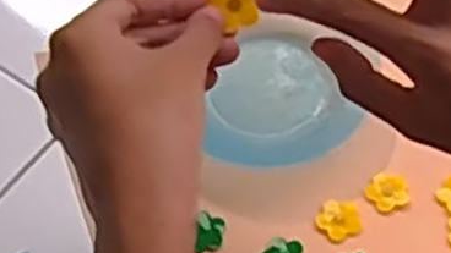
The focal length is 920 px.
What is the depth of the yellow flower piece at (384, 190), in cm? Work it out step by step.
Edge pixels: (364, 195), (410, 195)
True span ≈ 2.6 cm
Apparent span = 410 − 364 = 46 px
Depth = focal length × true span / apparent span = 920 × 2.6 / 46 = 52.0 cm
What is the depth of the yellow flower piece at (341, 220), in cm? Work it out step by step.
Edge pixels: (314, 222), (362, 222)
True span ≈ 2.7 cm
Apparent span = 362 − 314 = 48 px
Depth = focal length × true span / apparent span = 920 × 2.7 / 48 = 51.8 cm
